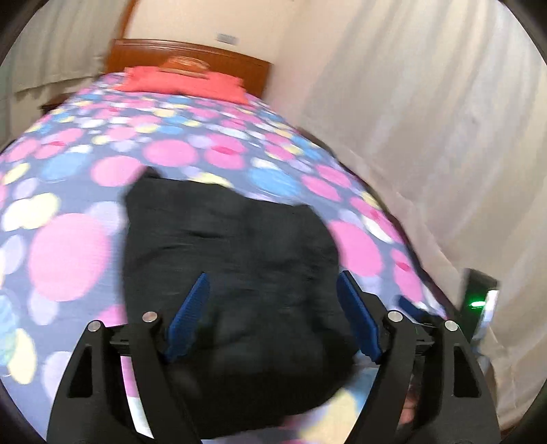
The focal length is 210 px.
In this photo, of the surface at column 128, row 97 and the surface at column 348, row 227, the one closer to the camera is the surface at column 348, row 227.
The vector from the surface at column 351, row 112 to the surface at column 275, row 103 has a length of 865 mm.
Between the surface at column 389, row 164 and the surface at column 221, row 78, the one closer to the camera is the surface at column 389, row 164.
